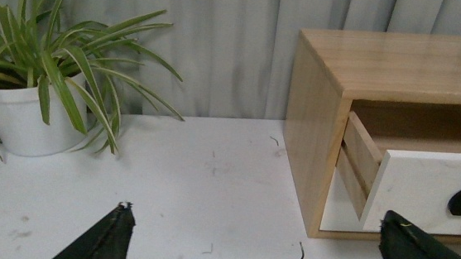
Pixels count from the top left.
Robot self-check: advance 20 cm in gripper direction; still short of the drawer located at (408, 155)? Return JSON. Answer: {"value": false}
am i left of the drawer
Return JSON. Answer: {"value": true}
